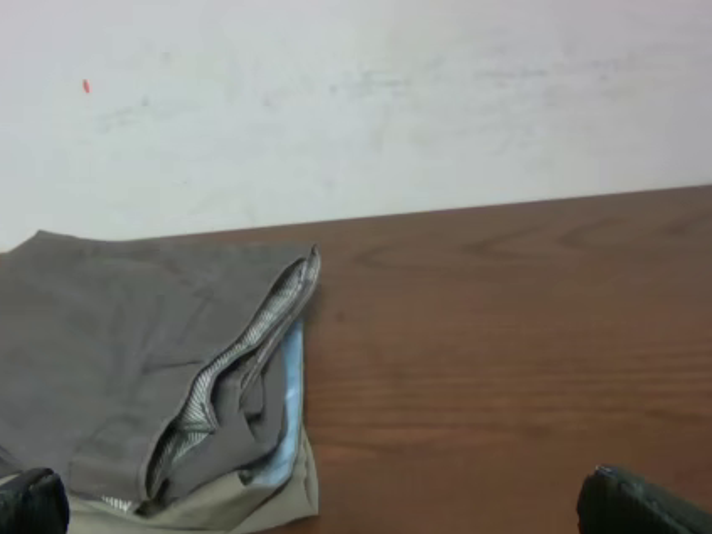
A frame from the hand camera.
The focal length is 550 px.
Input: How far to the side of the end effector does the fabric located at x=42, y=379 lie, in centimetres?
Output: 15.2 left
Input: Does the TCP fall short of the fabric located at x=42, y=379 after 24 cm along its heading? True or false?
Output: false
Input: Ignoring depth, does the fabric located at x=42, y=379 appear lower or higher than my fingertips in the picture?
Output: higher
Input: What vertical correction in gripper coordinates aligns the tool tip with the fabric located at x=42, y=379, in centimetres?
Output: 9.4 down
